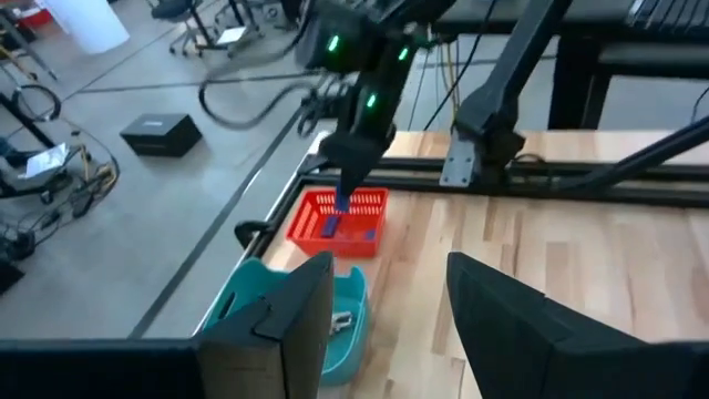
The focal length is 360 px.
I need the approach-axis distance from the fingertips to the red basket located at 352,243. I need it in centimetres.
40 cm

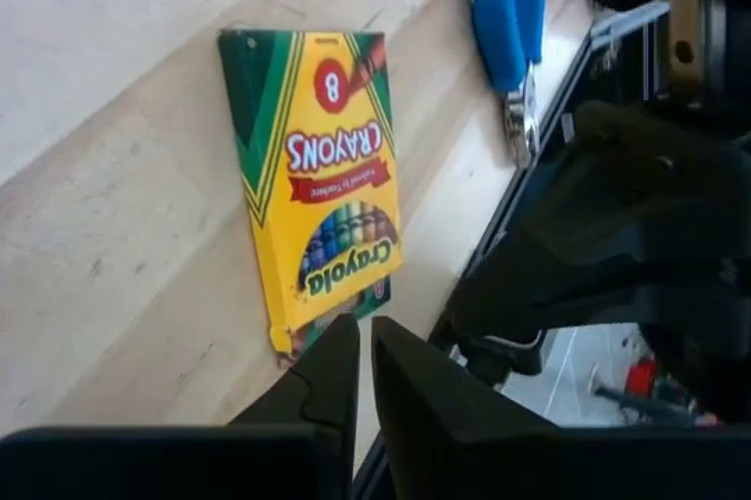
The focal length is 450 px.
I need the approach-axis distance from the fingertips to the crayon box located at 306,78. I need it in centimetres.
6 cm

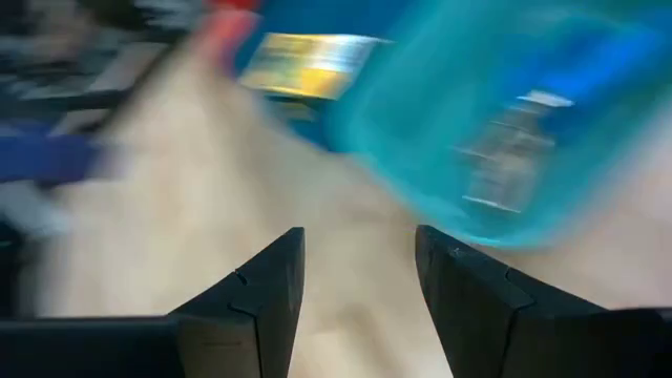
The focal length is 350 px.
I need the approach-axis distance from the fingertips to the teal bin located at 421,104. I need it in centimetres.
18 cm

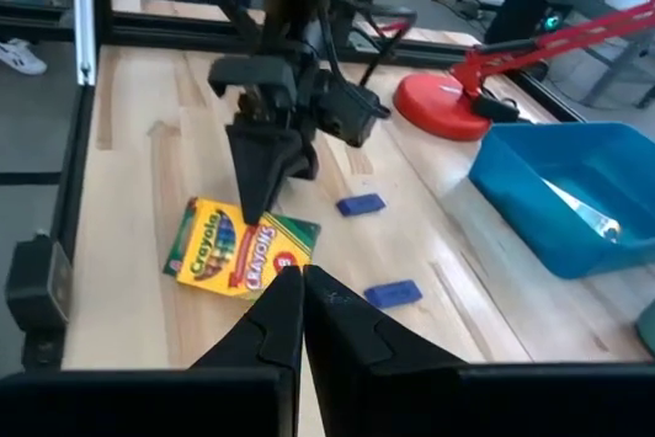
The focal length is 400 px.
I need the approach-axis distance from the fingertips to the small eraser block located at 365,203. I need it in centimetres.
31 cm

